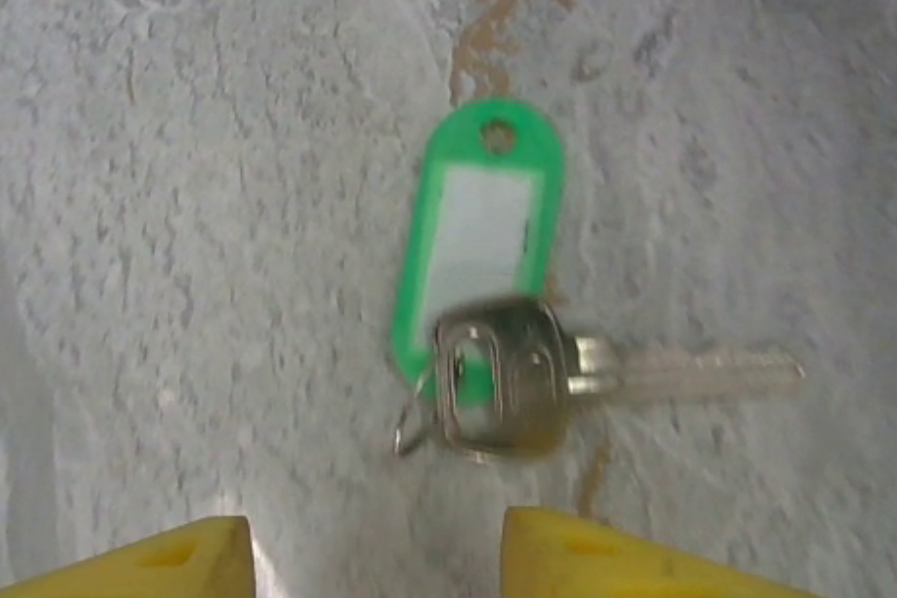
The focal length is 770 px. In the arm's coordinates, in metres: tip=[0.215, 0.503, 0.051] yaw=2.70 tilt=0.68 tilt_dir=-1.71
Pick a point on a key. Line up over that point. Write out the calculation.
Key: pixel (548, 372)
Where the gripper would land: (419, 520)
Gap right in the image ≈ 0.022 m
Gap up in the image ≈ 0.022 m
Image right, in the arm's axes = (cos(yaw), sin(yaw)) = (cos(2.70), sin(2.70)) = (-0.904, 0.427)
Image up, in the arm's axes = (-sin(yaw), cos(yaw)) = (-0.427, -0.904)
Move = gap right · image right + gap up · image up = 0.022 · (-0.904, 0.427) + 0.022 · (-0.427, -0.904) = (-0.029, -0.010) m
New position = tip + move = (0.215, 0.503) + (-0.029, -0.010) = (0.186, 0.493) m
Distance to move = √((-0.029)² + (-0.010)²) = 0.031 m
Lined up before moving (within 0.02 m)? 0.031 ≥ 0.02, so no
